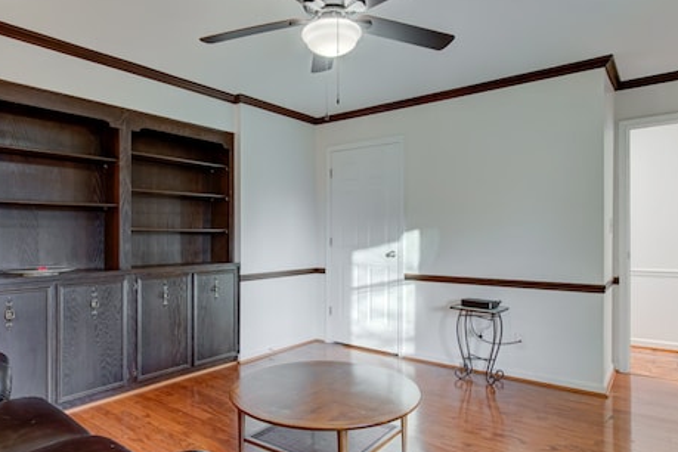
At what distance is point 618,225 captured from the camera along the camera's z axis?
391cm

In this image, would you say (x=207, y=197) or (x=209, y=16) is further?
(x=207, y=197)

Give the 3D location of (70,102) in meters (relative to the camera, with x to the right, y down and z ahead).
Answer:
(-1.84, -0.84, 3.01)

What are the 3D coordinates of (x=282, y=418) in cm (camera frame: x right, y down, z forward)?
(-25, 84, 195)

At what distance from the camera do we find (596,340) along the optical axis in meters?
3.42

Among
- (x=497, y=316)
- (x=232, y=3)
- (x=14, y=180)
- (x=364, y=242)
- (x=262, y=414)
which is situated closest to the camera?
(x=262, y=414)

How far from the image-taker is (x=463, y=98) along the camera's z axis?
4063 millimetres

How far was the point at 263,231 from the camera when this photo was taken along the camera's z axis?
4.39 m

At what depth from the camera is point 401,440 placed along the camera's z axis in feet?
8.38

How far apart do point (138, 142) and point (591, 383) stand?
3.98 metres

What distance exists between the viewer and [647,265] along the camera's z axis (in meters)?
4.95

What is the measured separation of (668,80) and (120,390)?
4796mm

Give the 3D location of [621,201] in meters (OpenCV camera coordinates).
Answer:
(2.29, -0.20, 3.88)

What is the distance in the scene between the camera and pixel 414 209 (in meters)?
4.34

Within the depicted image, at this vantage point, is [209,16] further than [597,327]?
No

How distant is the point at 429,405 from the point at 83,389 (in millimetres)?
2367

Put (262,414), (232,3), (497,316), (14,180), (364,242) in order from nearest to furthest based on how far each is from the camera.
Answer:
(262,414)
(232,3)
(14,180)
(497,316)
(364,242)

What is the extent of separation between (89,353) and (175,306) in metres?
0.72

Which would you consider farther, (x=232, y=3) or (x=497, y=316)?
(x=497, y=316)

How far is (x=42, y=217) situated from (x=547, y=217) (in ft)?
12.4

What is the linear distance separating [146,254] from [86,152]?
0.94m

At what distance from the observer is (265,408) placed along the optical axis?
205cm

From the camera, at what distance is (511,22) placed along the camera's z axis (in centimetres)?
284
